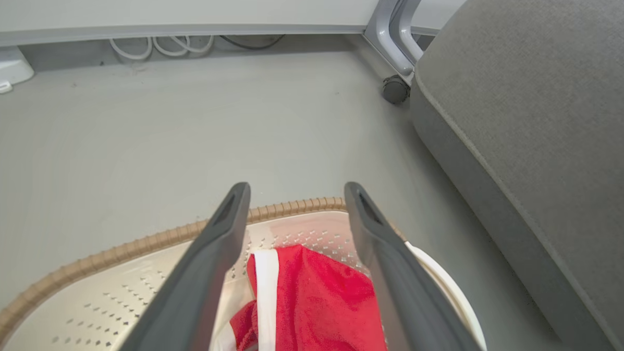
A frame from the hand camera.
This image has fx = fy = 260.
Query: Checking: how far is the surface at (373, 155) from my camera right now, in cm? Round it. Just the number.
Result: 48
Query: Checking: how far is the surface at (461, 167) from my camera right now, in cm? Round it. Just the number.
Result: 41
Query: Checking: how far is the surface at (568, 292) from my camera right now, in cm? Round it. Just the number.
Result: 30
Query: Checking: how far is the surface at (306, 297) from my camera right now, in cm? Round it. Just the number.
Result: 24
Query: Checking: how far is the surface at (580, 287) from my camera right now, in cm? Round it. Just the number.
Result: 29
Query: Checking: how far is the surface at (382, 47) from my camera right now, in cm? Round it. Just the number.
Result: 57
